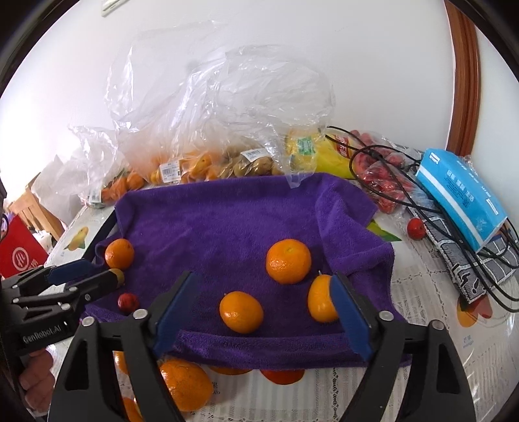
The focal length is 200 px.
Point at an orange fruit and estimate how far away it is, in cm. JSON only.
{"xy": [289, 258], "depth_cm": 16.5}
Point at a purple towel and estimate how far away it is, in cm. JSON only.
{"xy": [217, 229], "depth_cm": 24.3}
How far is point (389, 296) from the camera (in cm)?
14.2
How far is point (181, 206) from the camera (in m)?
0.28
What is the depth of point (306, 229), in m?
0.23
